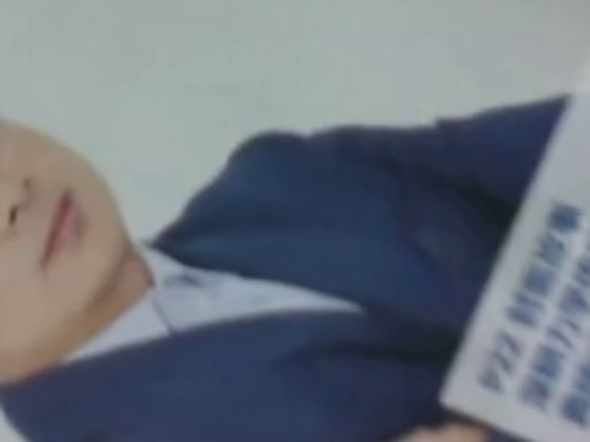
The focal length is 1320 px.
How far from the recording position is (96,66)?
207 mm

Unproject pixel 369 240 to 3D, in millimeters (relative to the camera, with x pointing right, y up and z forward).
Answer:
(11, -3, 207)

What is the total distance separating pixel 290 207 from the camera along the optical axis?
0.207m

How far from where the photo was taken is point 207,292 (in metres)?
0.209

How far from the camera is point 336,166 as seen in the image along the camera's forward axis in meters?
0.206

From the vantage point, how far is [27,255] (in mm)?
211

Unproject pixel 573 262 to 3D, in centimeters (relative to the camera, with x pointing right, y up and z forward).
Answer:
(4.2, -0.6, 20.4)

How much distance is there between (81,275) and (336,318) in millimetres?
41

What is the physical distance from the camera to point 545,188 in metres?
0.204

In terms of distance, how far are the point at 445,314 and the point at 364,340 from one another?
1.3 centimetres

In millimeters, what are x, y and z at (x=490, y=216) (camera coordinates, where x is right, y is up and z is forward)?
(30, 1, 205)

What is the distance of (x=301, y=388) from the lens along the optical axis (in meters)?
0.209

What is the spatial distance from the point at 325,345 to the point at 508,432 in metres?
0.030

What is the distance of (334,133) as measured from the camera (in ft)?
0.674

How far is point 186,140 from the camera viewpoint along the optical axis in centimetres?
20.7

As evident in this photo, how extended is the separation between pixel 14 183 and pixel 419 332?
68 mm
